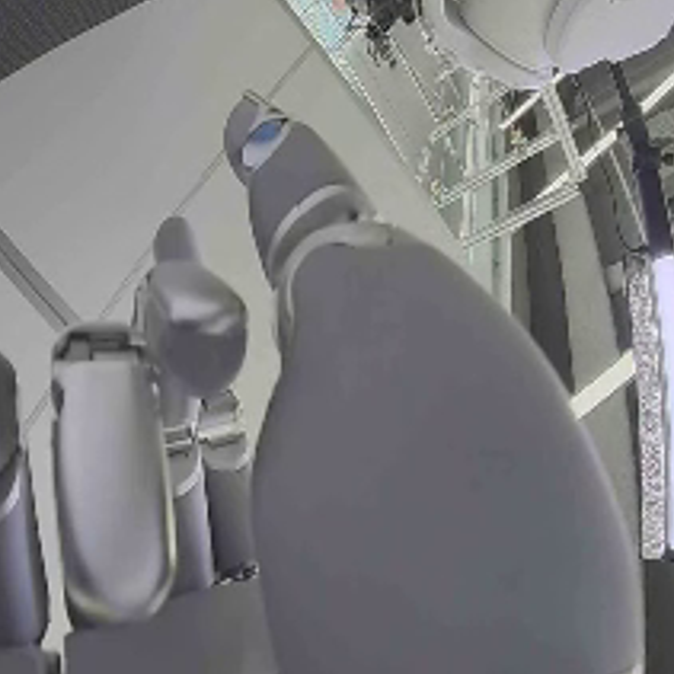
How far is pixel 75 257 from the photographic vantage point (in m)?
0.808

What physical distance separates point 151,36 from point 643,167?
1.142 m

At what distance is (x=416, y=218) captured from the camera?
1.483 metres

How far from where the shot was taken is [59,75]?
2.609ft

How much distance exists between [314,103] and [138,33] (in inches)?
23.22

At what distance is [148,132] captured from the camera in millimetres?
953

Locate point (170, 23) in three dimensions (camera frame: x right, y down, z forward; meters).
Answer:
(-0.439, -0.688, 1.000)

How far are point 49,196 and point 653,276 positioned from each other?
45.16 inches

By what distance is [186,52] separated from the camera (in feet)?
3.391

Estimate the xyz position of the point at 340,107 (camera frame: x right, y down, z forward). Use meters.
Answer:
(0.020, -0.621, 1.384)

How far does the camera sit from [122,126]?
0.907m

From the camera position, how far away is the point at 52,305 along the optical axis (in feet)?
2.465

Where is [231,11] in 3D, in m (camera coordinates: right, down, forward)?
(-0.303, -0.792, 1.136)

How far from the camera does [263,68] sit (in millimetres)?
1213

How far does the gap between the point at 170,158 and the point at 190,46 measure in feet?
0.953

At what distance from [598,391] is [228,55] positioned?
5.457 ft

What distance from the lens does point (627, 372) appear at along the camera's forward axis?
1525mm

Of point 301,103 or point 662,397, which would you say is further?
point 301,103

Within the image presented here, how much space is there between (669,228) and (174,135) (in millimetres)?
1077
